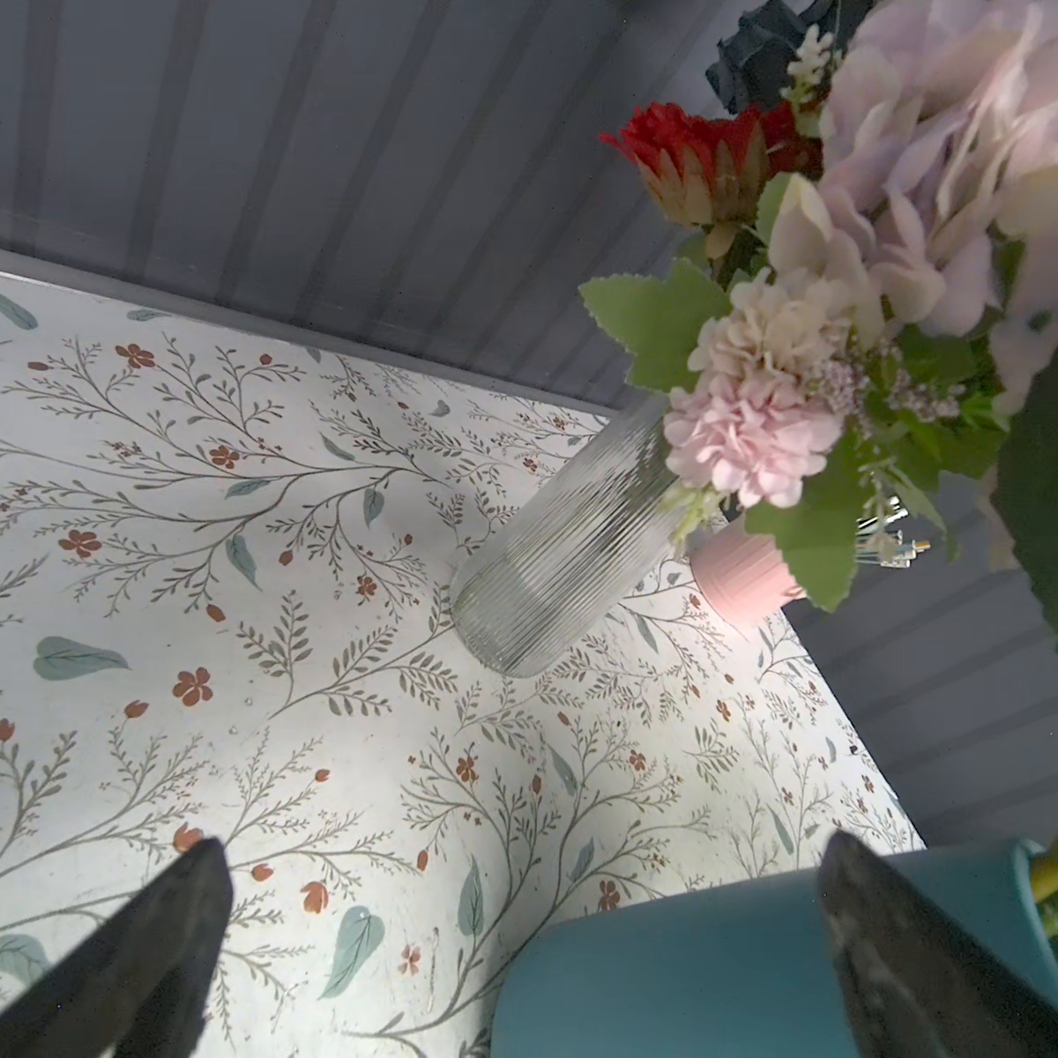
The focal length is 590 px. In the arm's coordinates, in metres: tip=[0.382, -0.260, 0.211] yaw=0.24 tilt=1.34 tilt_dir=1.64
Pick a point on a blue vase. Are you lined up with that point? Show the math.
Blue vase: at (694, 975)
Spot straight below the gripper: (203, 1044)
Offset right in the picture ≈ 0.124 m
Offset up in the picture ≈ 0.014 m
Picture right, in the arm's axes = (cos(yaw), sin(yaw)) = (cos(0.24), sin(0.24)) = (0.971, 0.238)
Picture up, in the arm's axes = (-sin(yaw), cos(yaw)) = (-0.238, 0.971)
Move = offset right × picture right + offset up × picture up = 0.124 × (0.971, 0.238) + 0.014 × (-0.238, 0.971) = (0.117, 0.043) m
New position = tip + move = (0.382, -0.260) + (0.117, 0.043) = (0.499, -0.217) m
Length of the move = √(0.117² + 0.043²) = 0.125 m
Lined up (within 0.02 m)? 0.125 ≥ 0.02, so no
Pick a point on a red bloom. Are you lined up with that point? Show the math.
Red bloom: at (706, 163)
Spot straight below the gripper: (203, 1044)
Offset right in the picture ≈ 0.028 m
Offset up in the picture ≈ 0.201 m
Picture right, in the arm's axes = (cos(yaw), sin(yaw)) = (cos(0.24), sin(0.24)) = (0.971, 0.238)
Picture up, in the arm's axes = (-sin(yaw), cos(yaw)) = (-0.238, 0.971)
Move = offset right × picture right + offset up × picture up = 0.028 × (0.971, 0.238) + 0.201 × (-0.238, 0.971) = (-0.021, 0.202) m
New position = tip + move = (0.382, -0.260) + (-0.021, 0.202) = (0.361, -0.058) m
Length of the move = √((-0.021)² + 0.202²) = 0.203 m
Lined up (within 0.02 m)? 0.203 ≥ 0.02, so no
